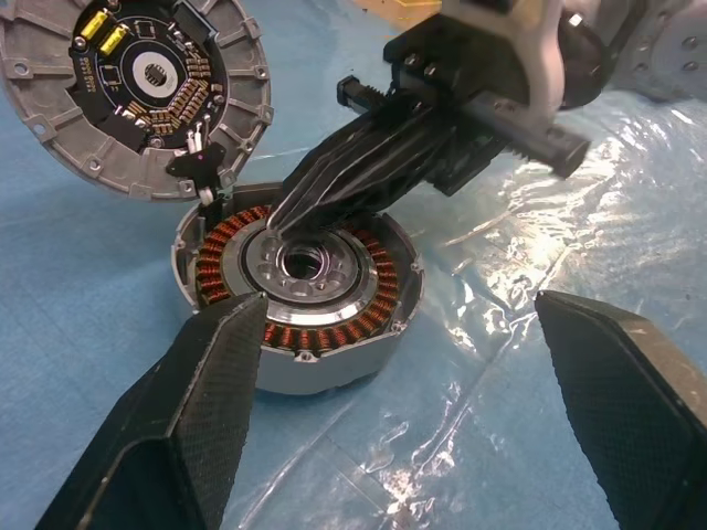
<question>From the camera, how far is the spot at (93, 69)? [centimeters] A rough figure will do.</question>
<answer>approximately 14 cm</answer>
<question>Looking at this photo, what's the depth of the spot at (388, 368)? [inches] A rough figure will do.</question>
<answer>approximately 7 in</answer>
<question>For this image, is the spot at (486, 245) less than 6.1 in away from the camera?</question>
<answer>no</answer>
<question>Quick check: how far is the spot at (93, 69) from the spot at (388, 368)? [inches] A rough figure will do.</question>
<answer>approximately 6 in</answer>
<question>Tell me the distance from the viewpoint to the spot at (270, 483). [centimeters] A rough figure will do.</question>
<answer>approximately 14 cm</answer>
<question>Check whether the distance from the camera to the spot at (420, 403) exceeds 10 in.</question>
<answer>no</answer>
